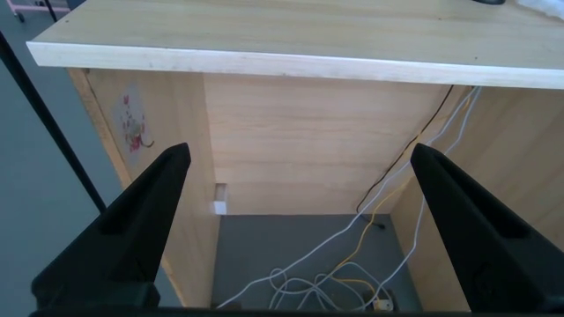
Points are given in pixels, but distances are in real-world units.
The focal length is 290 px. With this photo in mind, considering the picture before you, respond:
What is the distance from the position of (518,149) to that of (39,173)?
5.781ft

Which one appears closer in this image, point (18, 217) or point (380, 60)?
point (380, 60)

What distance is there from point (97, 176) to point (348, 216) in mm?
1141

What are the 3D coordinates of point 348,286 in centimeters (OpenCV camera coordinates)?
(24.8, 42.5, 103.4)

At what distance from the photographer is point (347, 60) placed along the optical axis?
8.98 inches

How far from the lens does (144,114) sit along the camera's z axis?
390mm

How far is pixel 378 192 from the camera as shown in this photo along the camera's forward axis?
1.108 metres

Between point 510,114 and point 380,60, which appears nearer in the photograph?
point 380,60

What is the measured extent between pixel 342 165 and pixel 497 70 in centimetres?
75.7

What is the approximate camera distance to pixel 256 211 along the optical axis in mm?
1162

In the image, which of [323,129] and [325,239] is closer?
[323,129]

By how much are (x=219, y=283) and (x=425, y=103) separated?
0.867m

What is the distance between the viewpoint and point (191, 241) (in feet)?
2.190

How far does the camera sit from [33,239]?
1.124 meters

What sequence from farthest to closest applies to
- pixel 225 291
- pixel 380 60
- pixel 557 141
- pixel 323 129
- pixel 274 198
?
pixel 274 198 → pixel 225 291 → pixel 323 129 → pixel 557 141 → pixel 380 60

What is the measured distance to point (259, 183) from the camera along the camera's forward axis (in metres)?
1.034

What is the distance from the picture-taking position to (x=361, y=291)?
103.0cm

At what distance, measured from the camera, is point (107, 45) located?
0.217 m

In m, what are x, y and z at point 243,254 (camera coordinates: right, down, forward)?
(-0.128, 0.319, 1.067)

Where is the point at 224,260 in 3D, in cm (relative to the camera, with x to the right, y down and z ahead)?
(-19.5, 33.5, 104.7)

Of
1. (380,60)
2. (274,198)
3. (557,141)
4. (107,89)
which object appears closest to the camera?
(380,60)

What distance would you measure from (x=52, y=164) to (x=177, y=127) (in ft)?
3.898

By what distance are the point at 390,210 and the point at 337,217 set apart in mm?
231
